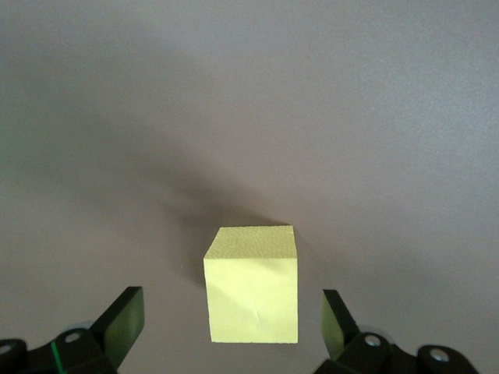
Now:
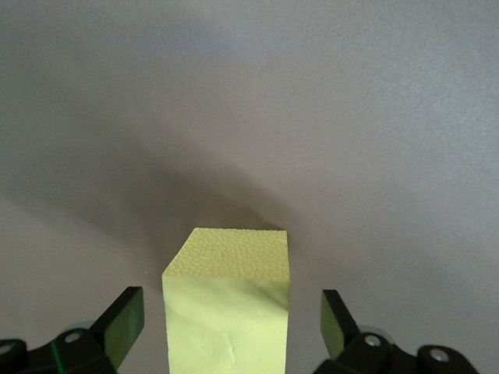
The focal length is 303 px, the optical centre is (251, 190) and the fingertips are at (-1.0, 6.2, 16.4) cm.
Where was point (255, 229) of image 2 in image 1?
[268, 226]
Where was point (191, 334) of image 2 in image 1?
[226, 303]
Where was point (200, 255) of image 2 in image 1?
[228, 245]
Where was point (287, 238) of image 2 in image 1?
[293, 230]
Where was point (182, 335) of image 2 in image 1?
[219, 304]
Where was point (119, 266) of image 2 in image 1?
[158, 263]
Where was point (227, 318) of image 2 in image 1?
[252, 289]
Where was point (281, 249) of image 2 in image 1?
[289, 238]
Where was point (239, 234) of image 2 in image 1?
[256, 229]
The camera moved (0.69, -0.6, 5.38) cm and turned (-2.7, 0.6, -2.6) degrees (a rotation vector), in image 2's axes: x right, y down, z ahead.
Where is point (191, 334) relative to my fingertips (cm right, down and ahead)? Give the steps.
Match in image 1: (226, 303)
Lens distortion: small
Corrected for the turn = (226, 303) rotated by (2.7, -0.6, 2.6) degrees = (219, 286)
Disparity in y = 286 − 334 = -48 px
Pixels from centre = 286 − 190 = 96 px
Depth = (focal length × move down − pixels from centre × move ahead) / disparity = (303 × (-0.6) − 96 × 5.38) / (-48) = (-181.8 − 516.48) / (-48) = -698.28 / (-48) = 14.5 cm
Right of the camera = (x − centre x) × depth / focal length = (191 − 251) × 14.5 / 303 = -2.9 cm
Down from the camera = (y − centre y) × depth / focal length = (334 − 190) × 14.5 / 303 = 6.9 cm
From the fingertips = (right, down, depth) − fingertips = (-2.9, 6.9, 14.5) − (-1.0, 6.2, 16.4) = (-1.9, 0.7, -1.9) cm
Between the fingers? yes
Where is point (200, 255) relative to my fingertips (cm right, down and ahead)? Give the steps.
Match in image 1: (228, 245)
Lens distortion: small
Corrected for the turn = (228, 245) rotated by (2.7, -0.6, 2.6) degrees = (223, 229)
Disparity in y = 229 − 255 = -26 px
Pixels from centre = 229 − 190 = 39 px
Depth = (focal length × move down − pixels from centre × move ahead) / disparity = (303 × (-0.6) − 39 × 5.38) / (-26) = (-181.8 − 209.82) / (-26) = -391.62 / (-26) = 15.1 cm
Right of the camera = (x − centre x) × depth / focal length = (200 − 251) × 15.1 / 303 = -2.5 cm
Down from the camera = (y − centre y) × depth / focal length = (255 − 190) × 15.1 / 303 = 3.2 cm
From the fingertips = (right, down, depth) − fingertips = (-2.5, 3.2, 15.1) − (-1.0, 6.2, 16.4) = (-1.5, -3.0, -1.3) cm
Between the fingers? no
